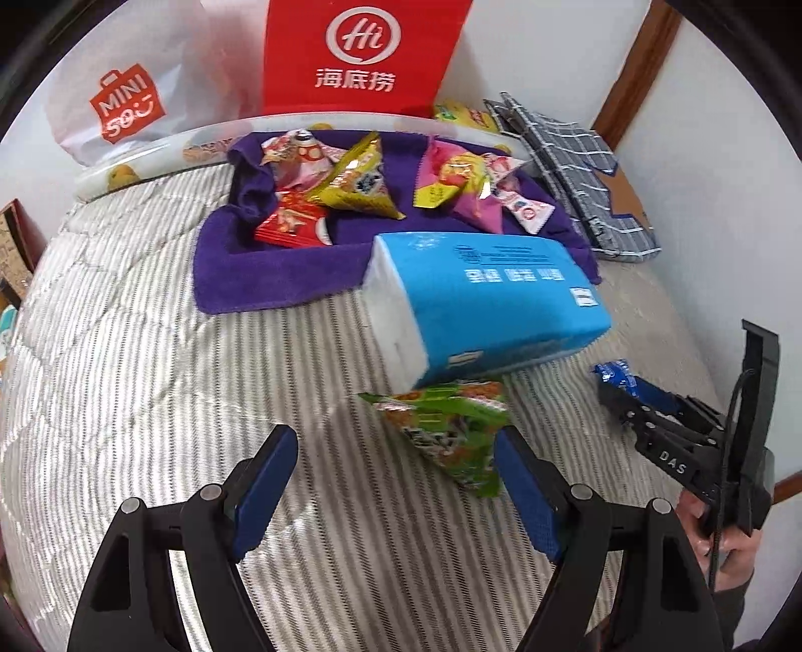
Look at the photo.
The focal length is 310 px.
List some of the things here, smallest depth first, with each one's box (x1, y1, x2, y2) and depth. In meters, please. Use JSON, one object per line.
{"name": "green snack packet", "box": [359, 382, 509, 497], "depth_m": 0.136}
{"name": "blue tissue pack", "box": [362, 232, 611, 393], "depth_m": 0.146}
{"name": "purple towel", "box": [193, 130, 600, 314], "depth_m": 0.164}
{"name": "red snack packet", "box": [254, 191, 332, 248], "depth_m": 0.201}
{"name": "yellow snack packet", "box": [306, 132, 406, 219], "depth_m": 0.205}
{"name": "pink snack packet", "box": [261, 129, 333, 191], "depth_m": 0.215}
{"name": "pink snack packet", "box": [414, 137, 503, 234], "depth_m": 0.242}
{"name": "yellow snack packet", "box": [434, 99, 498, 133], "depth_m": 0.366}
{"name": "gray plaid cushion", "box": [485, 93, 661, 262], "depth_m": 0.379}

